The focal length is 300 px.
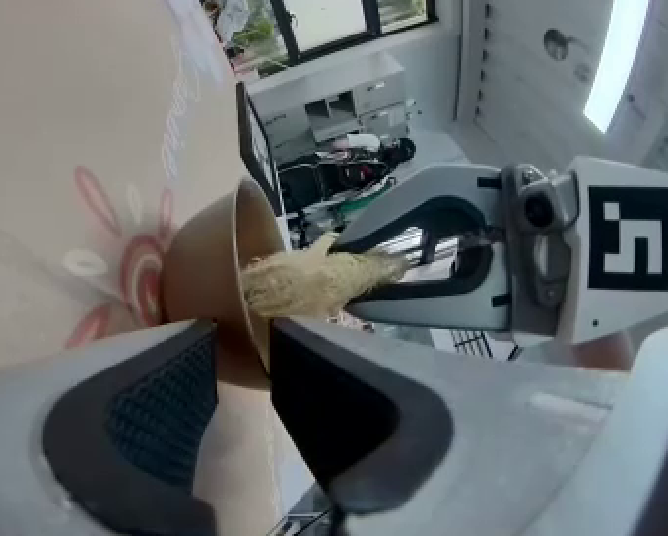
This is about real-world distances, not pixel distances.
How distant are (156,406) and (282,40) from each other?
3.112 m

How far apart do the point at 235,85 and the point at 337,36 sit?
109.75 inches

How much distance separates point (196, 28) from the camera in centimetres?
26.1

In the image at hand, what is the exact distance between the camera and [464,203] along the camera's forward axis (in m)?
0.184

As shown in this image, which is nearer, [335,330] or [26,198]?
[26,198]

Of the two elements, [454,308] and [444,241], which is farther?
[444,241]

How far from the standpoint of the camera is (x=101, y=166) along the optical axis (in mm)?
94

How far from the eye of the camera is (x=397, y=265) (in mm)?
197

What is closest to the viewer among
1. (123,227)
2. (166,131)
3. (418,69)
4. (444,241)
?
(123,227)

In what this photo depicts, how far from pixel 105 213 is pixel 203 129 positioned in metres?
0.175

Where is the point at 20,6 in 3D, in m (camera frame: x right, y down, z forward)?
(-0.112, -0.091, 0.040)

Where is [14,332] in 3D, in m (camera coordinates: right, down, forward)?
(-0.081, 0.025, 0.053)

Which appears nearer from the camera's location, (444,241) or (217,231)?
(217,231)

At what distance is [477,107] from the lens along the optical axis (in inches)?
128.14

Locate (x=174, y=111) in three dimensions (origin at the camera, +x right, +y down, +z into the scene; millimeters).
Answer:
(-113, -111, 173)

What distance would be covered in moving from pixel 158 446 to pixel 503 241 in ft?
0.638

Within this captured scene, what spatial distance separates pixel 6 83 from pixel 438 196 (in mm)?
217

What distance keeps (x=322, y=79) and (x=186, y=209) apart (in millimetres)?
2717

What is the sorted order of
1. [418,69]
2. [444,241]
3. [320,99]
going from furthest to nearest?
[418,69], [320,99], [444,241]

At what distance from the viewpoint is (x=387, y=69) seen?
7.429 feet

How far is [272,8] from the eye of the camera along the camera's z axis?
1967 mm

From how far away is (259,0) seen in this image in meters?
1.859

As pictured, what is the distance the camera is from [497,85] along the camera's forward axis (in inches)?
107.43
